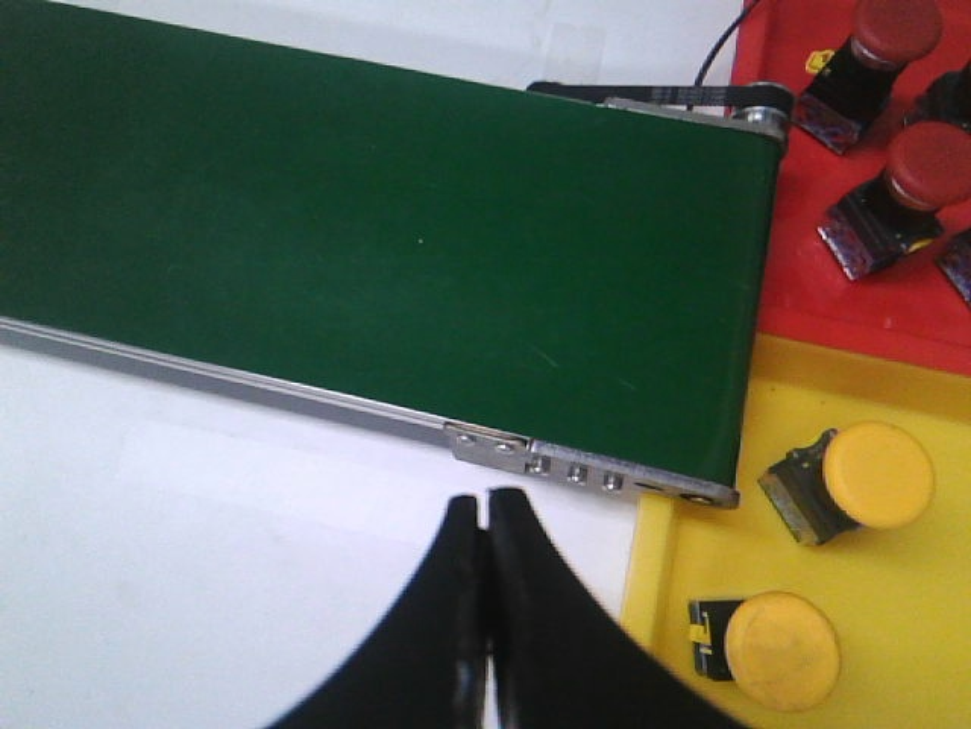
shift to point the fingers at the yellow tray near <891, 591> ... 0.17 meters right, 0.14 meters down
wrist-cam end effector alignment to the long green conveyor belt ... 0.02 meters left, 0.00 meters up
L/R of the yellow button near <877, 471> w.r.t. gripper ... Right
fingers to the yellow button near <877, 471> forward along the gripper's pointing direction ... 0.14 meters
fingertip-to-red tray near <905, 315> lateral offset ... 0.20 meters right
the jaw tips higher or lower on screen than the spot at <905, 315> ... Lower
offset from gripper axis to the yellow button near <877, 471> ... 0.14 meters right, 0.07 meters down
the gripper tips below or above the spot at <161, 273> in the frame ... Below
